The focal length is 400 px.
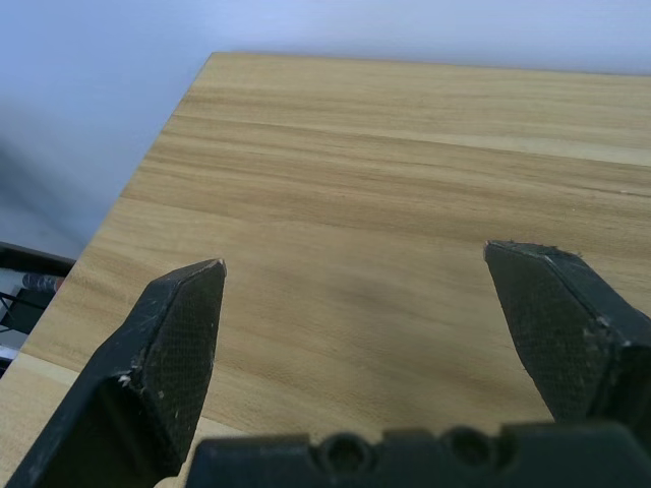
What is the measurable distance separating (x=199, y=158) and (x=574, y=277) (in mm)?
208

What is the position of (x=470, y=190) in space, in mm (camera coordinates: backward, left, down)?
(-189, -69, -26)

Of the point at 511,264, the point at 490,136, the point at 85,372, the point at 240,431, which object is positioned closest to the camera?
the point at 85,372

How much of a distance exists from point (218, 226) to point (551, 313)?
0.16 m

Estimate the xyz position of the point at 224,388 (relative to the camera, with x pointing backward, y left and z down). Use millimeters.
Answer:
(-156, 39, 56)

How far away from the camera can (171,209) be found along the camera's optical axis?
0.705 feet

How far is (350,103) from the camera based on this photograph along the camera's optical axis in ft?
0.78

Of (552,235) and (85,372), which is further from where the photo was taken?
(552,235)

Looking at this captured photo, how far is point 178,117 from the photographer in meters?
0.26

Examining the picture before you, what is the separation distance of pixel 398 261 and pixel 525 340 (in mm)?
91

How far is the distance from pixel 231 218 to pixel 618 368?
0.572ft

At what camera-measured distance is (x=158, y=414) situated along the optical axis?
6.4cm

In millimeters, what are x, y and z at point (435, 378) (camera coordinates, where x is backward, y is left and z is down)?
(-144, -40, 48)

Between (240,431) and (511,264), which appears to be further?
(240,431)

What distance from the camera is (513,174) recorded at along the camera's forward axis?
0.19 metres

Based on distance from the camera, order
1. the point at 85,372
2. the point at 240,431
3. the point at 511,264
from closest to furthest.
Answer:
the point at 85,372, the point at 511,264, the point at 240,431

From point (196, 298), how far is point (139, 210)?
6.14 inches

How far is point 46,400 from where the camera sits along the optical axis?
0.540ft

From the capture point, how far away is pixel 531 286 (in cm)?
8.3

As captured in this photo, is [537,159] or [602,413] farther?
[537,159]

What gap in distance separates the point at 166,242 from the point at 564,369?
0.18m

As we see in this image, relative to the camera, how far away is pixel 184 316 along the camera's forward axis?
0.08m

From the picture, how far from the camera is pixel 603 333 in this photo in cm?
6.3
